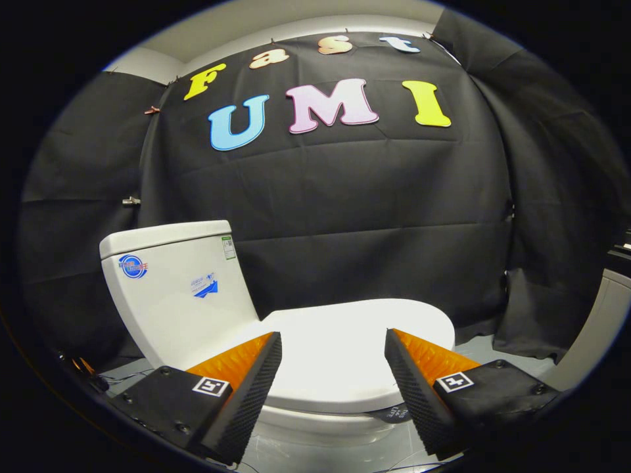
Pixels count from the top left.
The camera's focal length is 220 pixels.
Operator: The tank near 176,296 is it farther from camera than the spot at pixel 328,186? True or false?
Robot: False
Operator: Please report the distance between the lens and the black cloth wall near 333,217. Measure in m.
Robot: 0.76 metres
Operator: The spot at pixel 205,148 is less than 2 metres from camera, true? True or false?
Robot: True
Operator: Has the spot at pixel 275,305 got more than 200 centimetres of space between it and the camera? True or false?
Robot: False
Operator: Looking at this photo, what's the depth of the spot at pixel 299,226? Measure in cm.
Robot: 78 centimetres
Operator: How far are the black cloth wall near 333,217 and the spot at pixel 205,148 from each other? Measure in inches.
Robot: 27 inches
